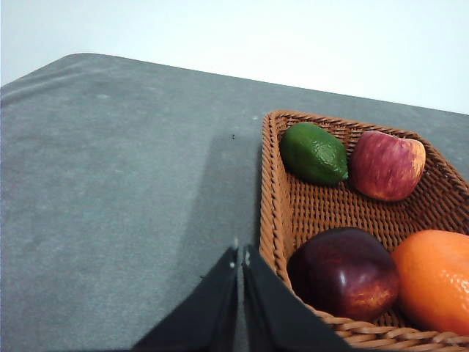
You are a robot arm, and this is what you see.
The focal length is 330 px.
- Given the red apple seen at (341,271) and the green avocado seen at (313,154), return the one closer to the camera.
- the red apple
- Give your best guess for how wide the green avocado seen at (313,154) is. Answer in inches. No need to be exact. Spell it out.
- two inches
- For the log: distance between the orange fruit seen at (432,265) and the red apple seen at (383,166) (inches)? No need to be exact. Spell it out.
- five inches
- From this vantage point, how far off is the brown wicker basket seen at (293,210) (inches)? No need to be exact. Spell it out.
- thirteen inches
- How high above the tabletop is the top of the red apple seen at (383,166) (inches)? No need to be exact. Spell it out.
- three inches
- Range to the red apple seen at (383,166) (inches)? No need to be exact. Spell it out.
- thirteen inches
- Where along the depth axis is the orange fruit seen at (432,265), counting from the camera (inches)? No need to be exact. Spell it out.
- eight inches
